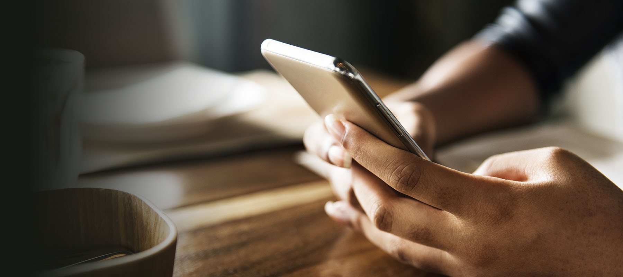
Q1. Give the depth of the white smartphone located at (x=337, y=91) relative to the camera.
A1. 30.2 cm

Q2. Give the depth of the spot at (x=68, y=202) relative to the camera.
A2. 30.4 cm

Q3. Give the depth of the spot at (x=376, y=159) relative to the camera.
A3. 33.5 cm

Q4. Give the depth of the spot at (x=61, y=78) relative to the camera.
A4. 34.8 cm

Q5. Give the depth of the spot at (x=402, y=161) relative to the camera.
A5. 32.6 cm

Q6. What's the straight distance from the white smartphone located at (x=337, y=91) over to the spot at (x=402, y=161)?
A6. 6.0 cm

